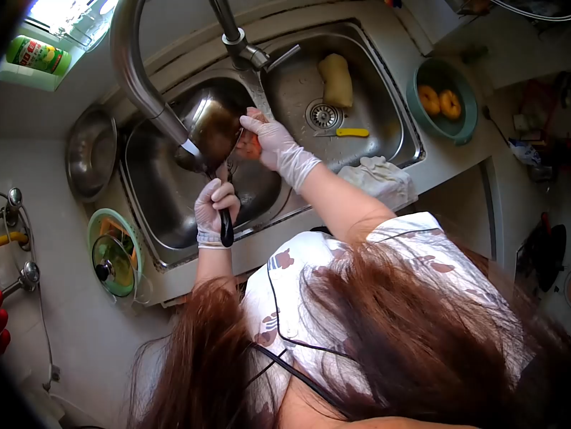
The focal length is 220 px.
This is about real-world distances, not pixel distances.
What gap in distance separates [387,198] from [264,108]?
0.352 metres

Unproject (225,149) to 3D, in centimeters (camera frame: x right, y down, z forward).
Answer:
(-10.5, -11.1, 36.0)

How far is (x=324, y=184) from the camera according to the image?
33.2 centimetres

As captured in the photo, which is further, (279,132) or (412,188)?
(412,188)

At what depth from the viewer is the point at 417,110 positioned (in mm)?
390

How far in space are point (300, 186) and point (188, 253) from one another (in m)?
0.374

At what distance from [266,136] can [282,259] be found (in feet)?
0.652

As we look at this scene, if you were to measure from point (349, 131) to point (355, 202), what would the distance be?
37.7cm

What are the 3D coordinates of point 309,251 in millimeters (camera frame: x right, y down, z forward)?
(33, 50, 295)

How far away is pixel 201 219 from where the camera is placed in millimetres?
375

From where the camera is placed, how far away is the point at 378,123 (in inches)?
22.77

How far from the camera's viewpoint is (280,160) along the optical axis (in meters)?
0.355

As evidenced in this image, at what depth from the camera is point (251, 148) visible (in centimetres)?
38.6

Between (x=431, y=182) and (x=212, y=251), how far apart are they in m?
0.531

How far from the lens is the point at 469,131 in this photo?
0.361 metres

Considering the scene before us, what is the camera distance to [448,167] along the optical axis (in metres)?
0.447

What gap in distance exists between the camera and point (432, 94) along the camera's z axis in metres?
0.386

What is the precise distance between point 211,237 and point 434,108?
0.571 meters

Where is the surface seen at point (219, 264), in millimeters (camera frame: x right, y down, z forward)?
(-118, 88, 371)
